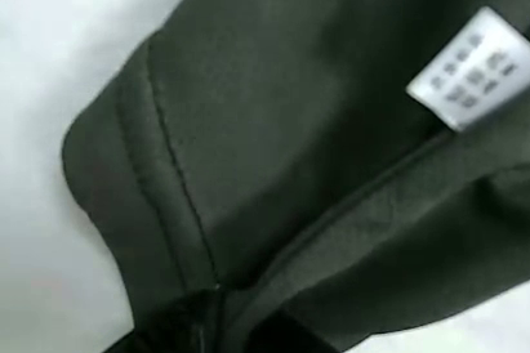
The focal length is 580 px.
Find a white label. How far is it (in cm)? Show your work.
Position in the image: (479, 65)
Edges: (447, 45), (507, 102)
Size in pixels = sqrt((507 - 447)^2 + (102 - 45)^2) = 83 px
Real size: about 1.5 cm
Depth = focal length * real size / size in pixels = 580 * 1.5 / 83 = 10.5 cm
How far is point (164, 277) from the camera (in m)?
0.119
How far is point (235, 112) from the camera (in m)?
0.103
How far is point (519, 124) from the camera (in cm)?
10.4
